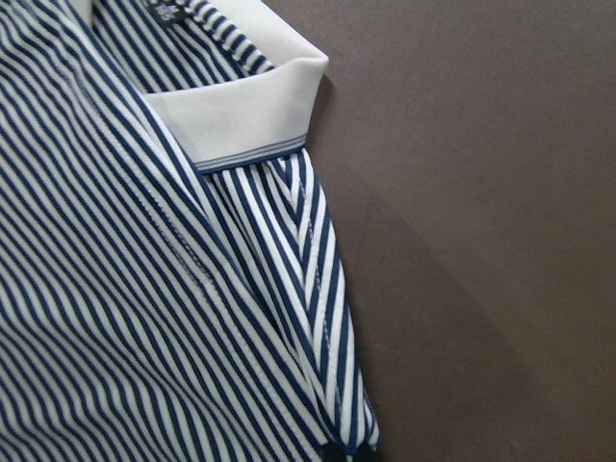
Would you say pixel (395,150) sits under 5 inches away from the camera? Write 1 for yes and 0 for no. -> 0
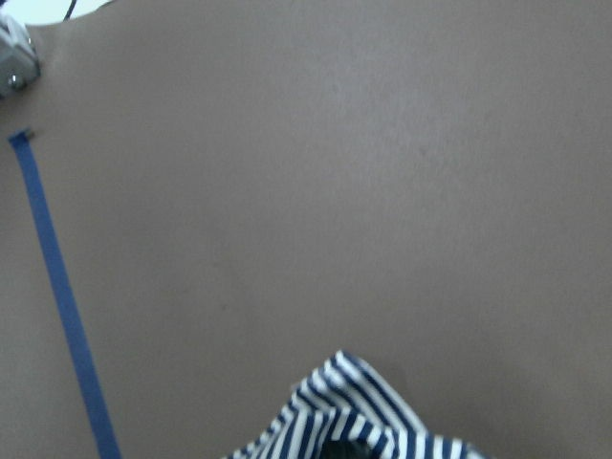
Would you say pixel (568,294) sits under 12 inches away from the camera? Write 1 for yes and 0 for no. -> 1
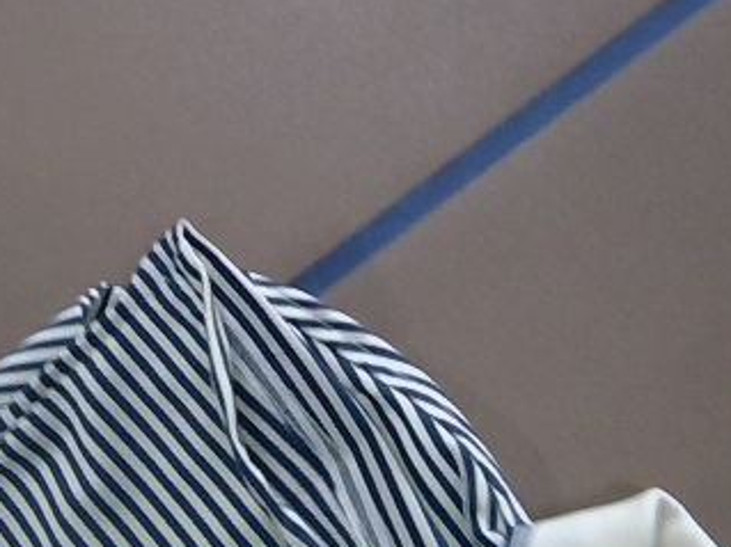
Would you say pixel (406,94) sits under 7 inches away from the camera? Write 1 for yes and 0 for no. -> 0
